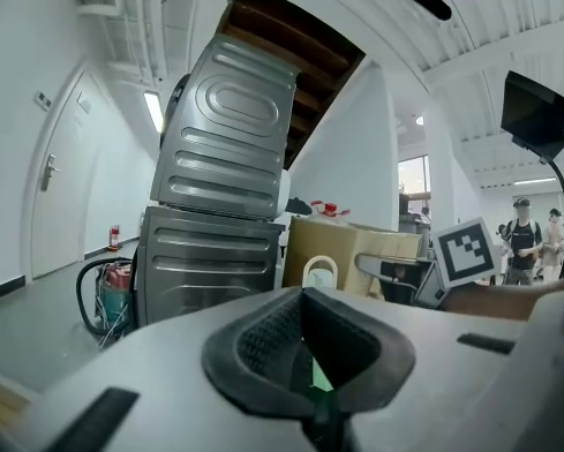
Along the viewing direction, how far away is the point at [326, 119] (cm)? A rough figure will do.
177 cm

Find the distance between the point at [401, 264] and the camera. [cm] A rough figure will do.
19 cm

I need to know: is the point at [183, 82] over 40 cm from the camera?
yes

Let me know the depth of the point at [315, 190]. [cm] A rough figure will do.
184 cm

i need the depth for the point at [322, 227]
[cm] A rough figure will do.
80 cm

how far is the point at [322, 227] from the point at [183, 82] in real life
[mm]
885 mm

